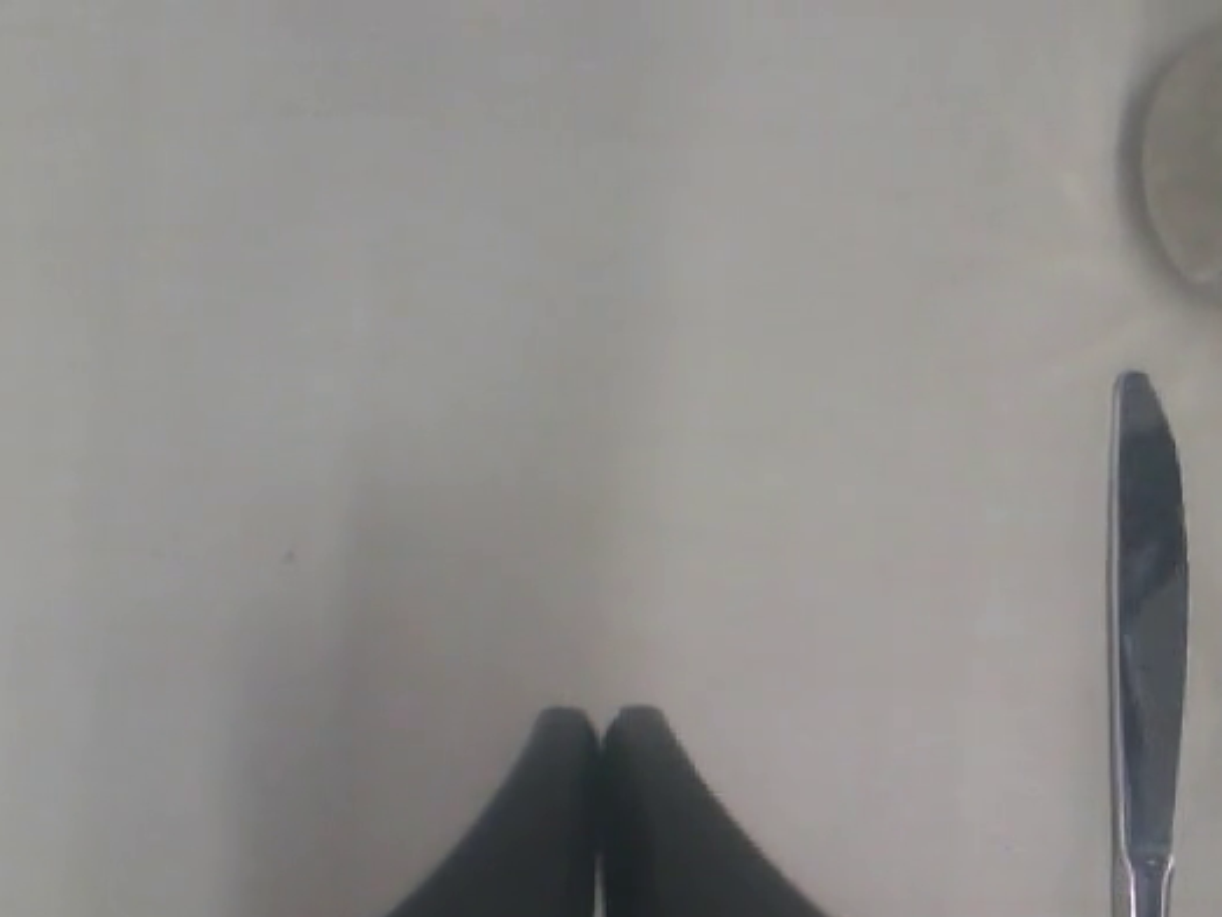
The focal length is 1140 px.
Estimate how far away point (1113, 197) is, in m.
0.238
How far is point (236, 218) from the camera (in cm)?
20.8
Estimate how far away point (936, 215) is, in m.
0.231
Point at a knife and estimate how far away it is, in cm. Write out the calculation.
Location: (1150, 542)
Edges: (1111, 745), (1178, 745)
Span in the image = 1178 − 1111 = 67 px
Actual span ≈ 1.5 cm
Depth = focal length × actual span / span in the image = 1140 × 1.5 / 67 = 25.5 cm
